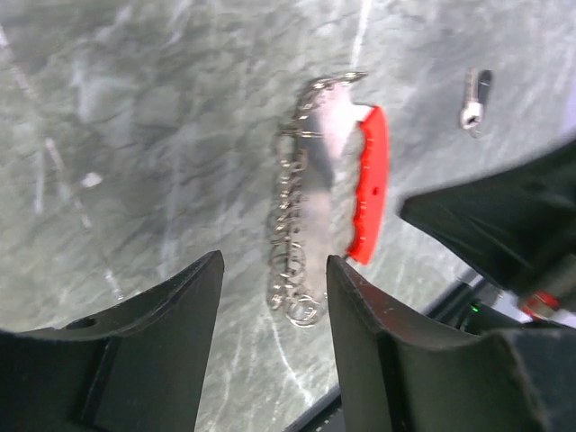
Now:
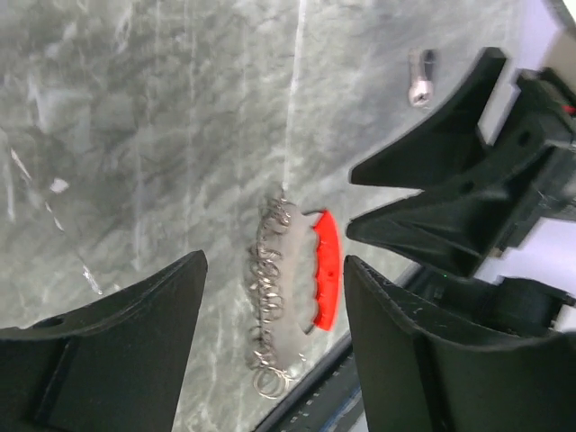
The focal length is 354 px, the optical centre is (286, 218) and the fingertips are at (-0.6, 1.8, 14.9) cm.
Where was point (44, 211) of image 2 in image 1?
[72, 205]
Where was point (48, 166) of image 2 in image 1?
[82, 158]
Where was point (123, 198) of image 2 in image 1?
[157, 199]
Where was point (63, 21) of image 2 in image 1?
[118, 4]
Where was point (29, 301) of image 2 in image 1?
[46, 301]
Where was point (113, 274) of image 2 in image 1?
[136, 279]
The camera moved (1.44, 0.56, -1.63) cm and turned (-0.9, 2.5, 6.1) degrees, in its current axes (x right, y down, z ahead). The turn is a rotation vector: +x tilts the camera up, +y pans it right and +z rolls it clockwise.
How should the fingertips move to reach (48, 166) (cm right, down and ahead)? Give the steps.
Match in image 1: (82, 158)
Lens distortion: small
With the camera's turn undone = (82, 158) rotated by (0.9, -2.5, -6.1) degrees = (55, 174)
Shift in y = 174 - 166 = 8 px, too small to triangulate
Depth by eye ≈ 15.3 cm
Right of the camera ≈ -10.5 cm
Down from the camera ≈ -2.3 cm
Offset = (right, down, depth) - fingertips = (-10.5, -2.3, 15.3) - (-0.6, 1.8, 14.9) = (-9.9, -4.1, 0.4) cm
Between the fingers? no
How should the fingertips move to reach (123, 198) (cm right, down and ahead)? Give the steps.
Match in image 1: (157, 199)
Lens distortion: small
With the camera's turn undone = (157, 199) rotated by (0.9, -2.5, -6.1) degrees = (138, 208)
Shift in x = 138 - 123 = 15 px
Pixels from centre = 138 - 286 = -148 px
Depth = (focal length · move right - pixels from centre · move ahead) / shift = (354 · 1.44 - (-148) · (-1.63)) / 15 = (509.76 - 241.24) / 15 = 268.52 / 15 = 17.9 cm
Right of the camera = (x - centre x) · depth / focal length = (123 - 286) · 17.9 / 354 = -8.2 cm
Down from the camera = (y - centre y) · depth / focal length = (198 - 218) · 17.9 / 354 = -1.0 cm
Offset = (right, down, depth) - fingertips = (-8.2, -1.0, 17.9) - (-0.6, 1.8, 14.9) = (-7.6, -2.8, 3.0) cm
Between the fingers? no
